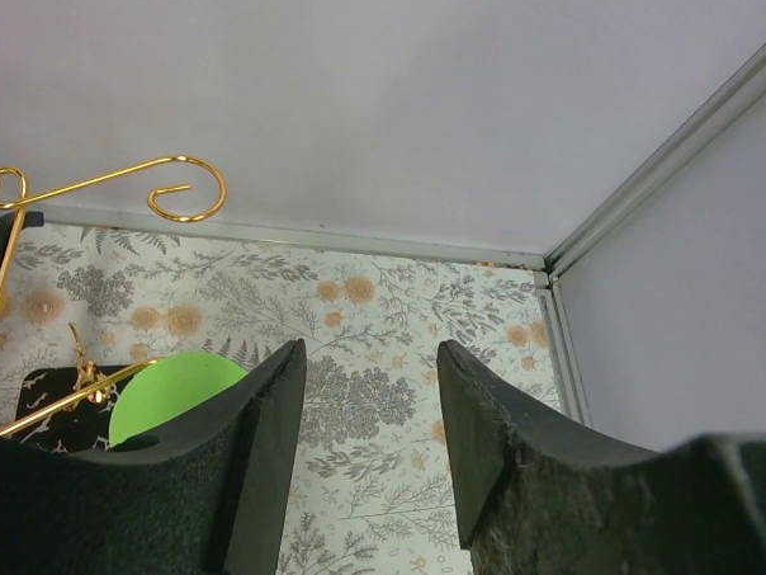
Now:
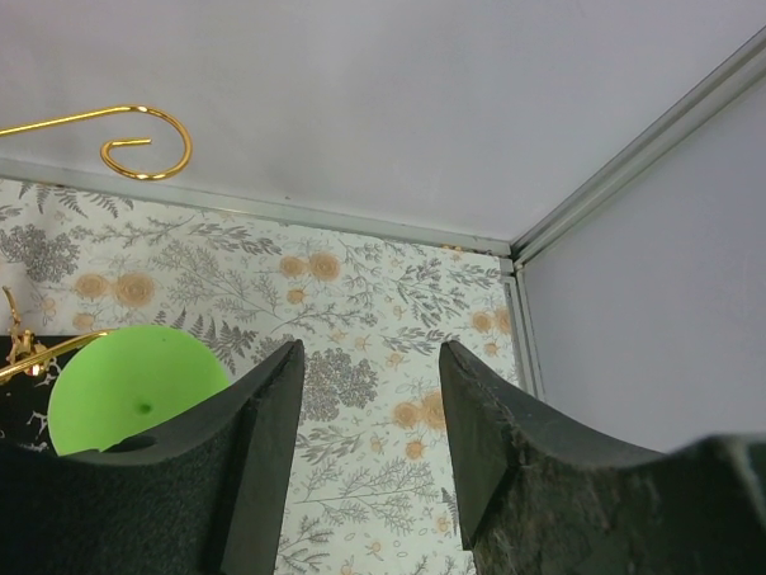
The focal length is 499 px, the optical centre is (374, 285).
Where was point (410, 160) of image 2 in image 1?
[436, 182]
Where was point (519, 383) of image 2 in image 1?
[559, 396]
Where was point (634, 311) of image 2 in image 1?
[672, 318]
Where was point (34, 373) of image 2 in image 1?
[97, 400]
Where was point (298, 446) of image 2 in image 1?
[340, 462]
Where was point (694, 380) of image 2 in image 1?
[739, 386]
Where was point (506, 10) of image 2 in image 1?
[516, 36]
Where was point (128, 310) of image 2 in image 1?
[178, 339]
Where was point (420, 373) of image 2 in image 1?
hidden
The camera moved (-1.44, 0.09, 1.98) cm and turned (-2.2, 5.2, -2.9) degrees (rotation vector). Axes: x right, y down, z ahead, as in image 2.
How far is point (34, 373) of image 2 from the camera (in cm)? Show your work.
Match in image 1: (97, 400)
Lens distortion: small
With the camera's turn undone = (97, 400) rotated by (2.2, -5.2, 2.9) degrees = (32, 370)
Shift in y = 370 - 373 = -3 px, too small to triangulate
Depth ≈ 44.1 cm
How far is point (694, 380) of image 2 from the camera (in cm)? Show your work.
Match in image 1: (739, 386)
Lens distortion: small
With the camera's turn undone = (739, 386) rotated by (2.2, -5.2, 2.9) degrees = (667, 377)
Shift in x = 667 - 694 = -27 px
Pixels from centre = 667 - 374 = 293 px
Depth = (focal length · move right - pixels from centre · move ahead) / shift = (499 · (-1.44) - 293 · 1.98) / (-27) = (-718.56 - 580.14) / (-27) = -1298.7 / (-27) = 48.1 cm
